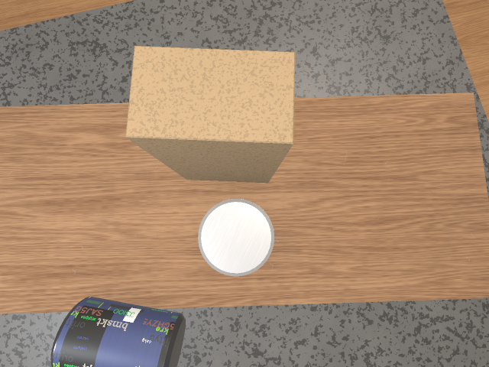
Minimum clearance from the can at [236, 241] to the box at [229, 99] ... 2.3cm
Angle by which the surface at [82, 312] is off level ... 56 deg
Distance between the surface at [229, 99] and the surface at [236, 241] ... 17.8cm
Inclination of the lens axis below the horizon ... 83 deg
